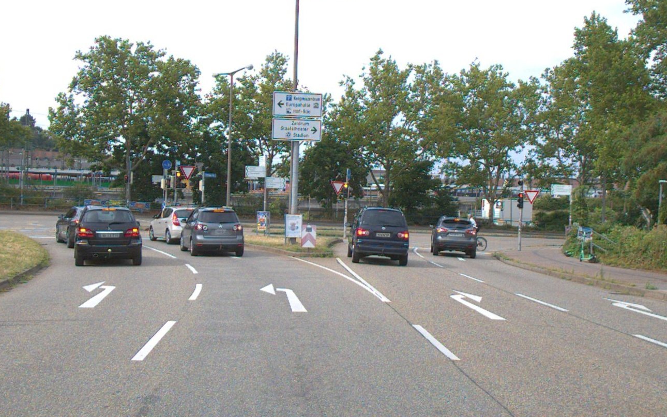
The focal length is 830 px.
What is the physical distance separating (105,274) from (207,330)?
29.9 ft

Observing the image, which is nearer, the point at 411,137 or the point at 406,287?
the point at 406,287

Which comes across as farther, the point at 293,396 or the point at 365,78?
the point at 365,78

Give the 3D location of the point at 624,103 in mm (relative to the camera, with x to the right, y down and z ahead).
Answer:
(20120, -6933, 58866)

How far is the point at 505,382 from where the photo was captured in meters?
7.91

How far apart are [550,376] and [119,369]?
419 cm

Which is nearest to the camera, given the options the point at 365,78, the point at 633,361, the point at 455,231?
the point at 633,361

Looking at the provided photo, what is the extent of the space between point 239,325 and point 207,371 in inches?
124

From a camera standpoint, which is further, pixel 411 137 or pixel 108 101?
pixel 411 137

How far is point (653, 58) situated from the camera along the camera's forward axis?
64.6 m

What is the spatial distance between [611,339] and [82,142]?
2211 inches

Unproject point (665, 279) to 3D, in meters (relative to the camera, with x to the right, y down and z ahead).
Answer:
(8.64, 1.77, 22.20)

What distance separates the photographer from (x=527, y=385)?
782 cm

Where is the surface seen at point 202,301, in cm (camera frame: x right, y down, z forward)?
(-219, 149, 1392)

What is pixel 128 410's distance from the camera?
6239 millimetres

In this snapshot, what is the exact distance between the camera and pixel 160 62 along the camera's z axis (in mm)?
63226

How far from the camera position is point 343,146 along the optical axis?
72588 millimetres

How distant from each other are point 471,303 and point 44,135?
172 ft

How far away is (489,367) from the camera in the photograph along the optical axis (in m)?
8.63

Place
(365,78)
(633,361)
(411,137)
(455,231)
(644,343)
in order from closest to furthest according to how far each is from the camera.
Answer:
1. (633,361)
2. (644,343)
3. (455,231)
4. (411,137)
5. (365,78)

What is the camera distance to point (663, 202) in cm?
2620

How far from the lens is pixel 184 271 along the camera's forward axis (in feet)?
66.5

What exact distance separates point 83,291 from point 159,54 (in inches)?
2043
